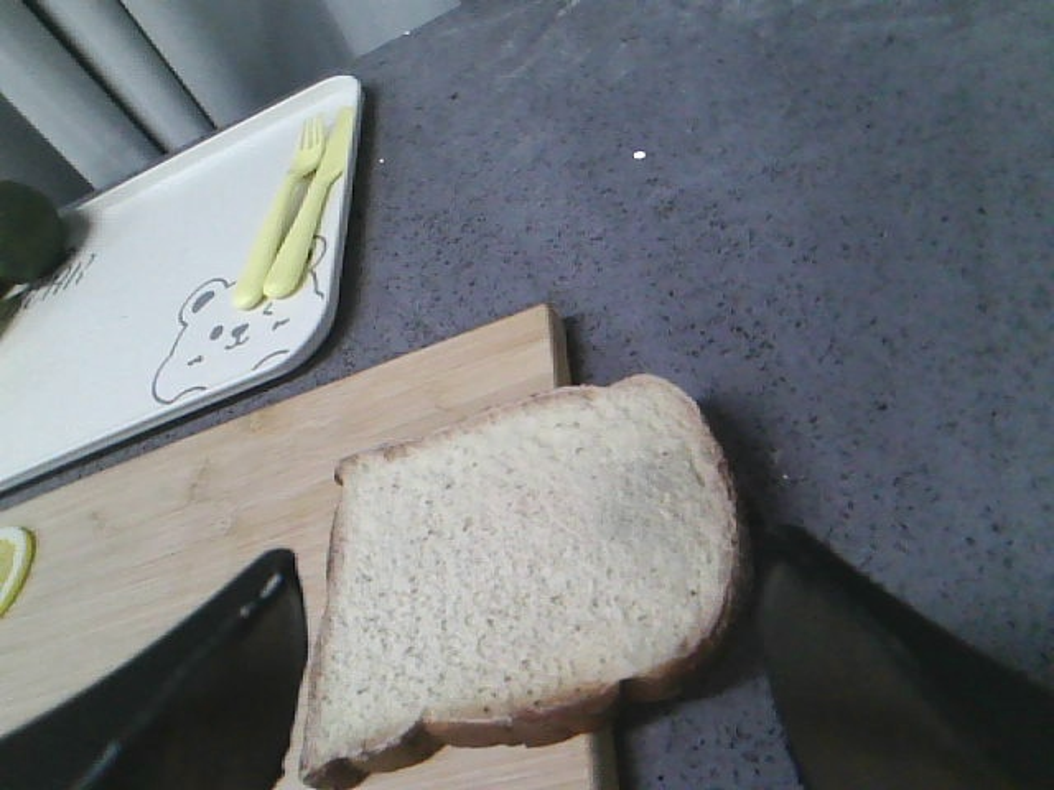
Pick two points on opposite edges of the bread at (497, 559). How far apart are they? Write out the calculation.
Physical span ≈ 10.7 cm
Edge pixels: (462, 423), (545, 743)
Apparent span = √((545 - 462)² + (743 - 423)²) = 331 px
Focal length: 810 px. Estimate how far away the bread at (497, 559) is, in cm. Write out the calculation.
Distance from the camera = focal length · physical span / apparent span = 810 · 10.7 / 331 = 26.2 cm
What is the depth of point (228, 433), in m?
0.370
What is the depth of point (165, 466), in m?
0.377
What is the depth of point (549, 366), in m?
0.306
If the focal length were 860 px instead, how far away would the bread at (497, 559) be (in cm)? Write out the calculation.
Distance from the camera = focal length · physical span / apparent span = 860 · 10.7 / 331 = 27.8 cm
